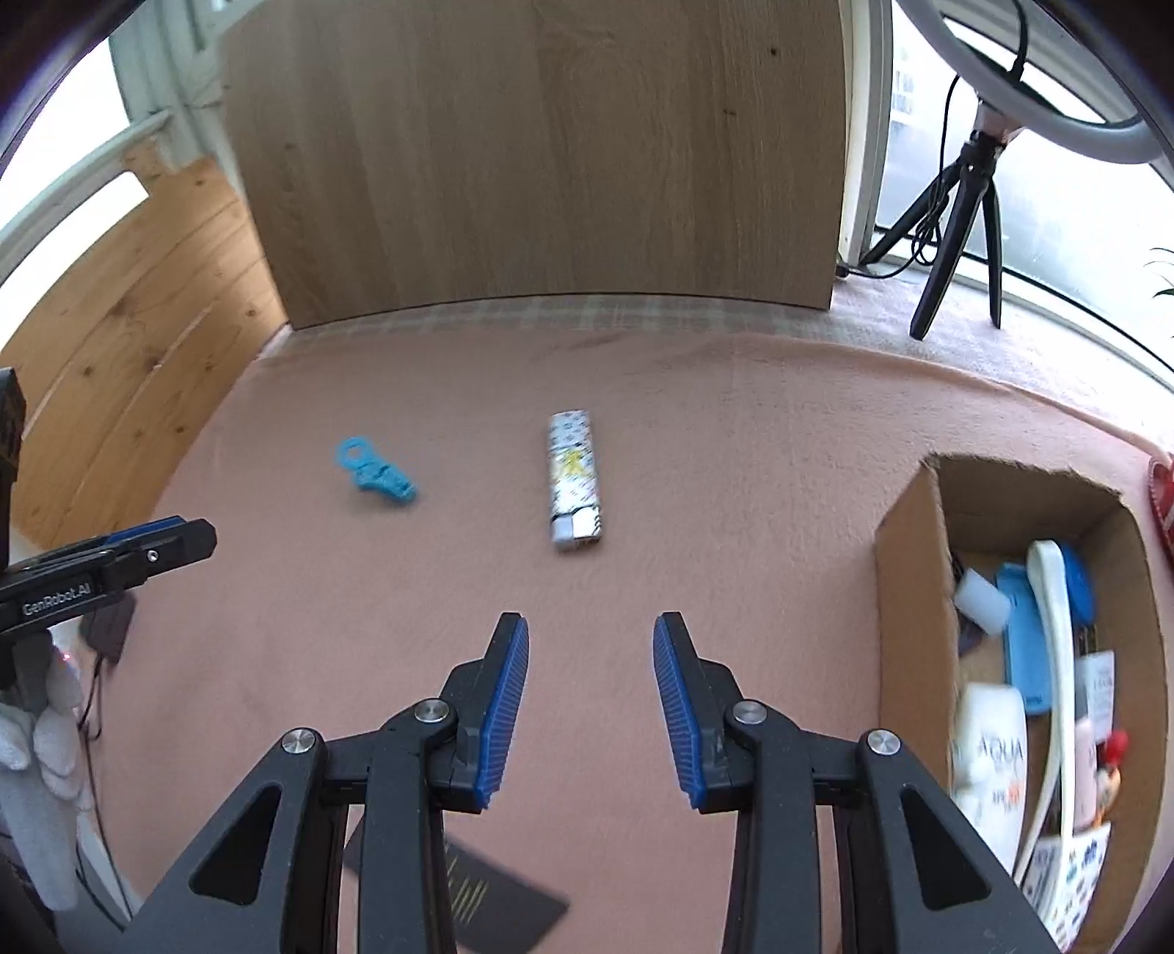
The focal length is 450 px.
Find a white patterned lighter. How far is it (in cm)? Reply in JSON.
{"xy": [577, 525], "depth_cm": 21.2}
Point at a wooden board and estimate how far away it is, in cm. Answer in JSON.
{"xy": [422, 150], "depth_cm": 25.9}
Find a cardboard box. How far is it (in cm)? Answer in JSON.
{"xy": [972, 498], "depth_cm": 15.2}
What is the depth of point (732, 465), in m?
0.229
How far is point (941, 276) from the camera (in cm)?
23.6
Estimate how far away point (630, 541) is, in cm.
21.4
